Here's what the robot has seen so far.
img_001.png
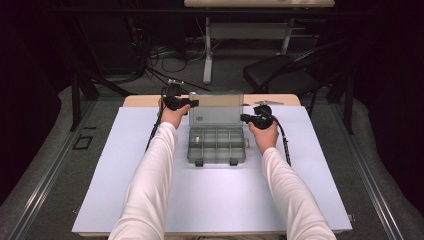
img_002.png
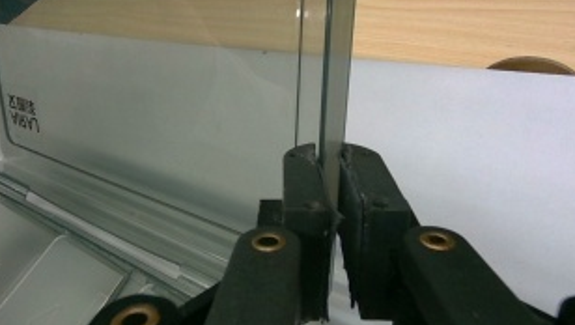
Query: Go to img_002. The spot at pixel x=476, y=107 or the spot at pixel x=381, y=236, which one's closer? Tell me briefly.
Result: The nearer one is the spot at pixel x=381, y=236.
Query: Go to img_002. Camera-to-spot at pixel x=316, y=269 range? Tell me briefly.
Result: Close to 0.078 meters.
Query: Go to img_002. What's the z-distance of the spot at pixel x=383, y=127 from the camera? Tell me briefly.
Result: Close to 0.190 meters.
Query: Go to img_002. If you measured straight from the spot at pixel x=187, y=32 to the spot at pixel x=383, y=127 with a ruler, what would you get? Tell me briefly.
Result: Looks like 0.099 meters.
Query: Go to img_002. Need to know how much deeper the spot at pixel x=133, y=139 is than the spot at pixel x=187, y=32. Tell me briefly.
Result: Approximately 0.031 meters.
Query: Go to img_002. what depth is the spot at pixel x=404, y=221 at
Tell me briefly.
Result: It's 0.077 meters away.
